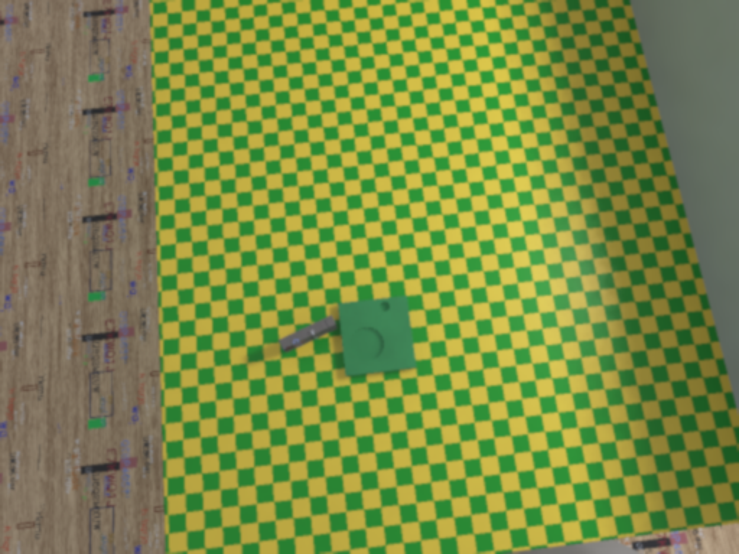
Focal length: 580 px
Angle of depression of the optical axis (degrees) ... 76
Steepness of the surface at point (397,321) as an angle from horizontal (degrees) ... 0
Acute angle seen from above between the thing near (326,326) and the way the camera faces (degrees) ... 63
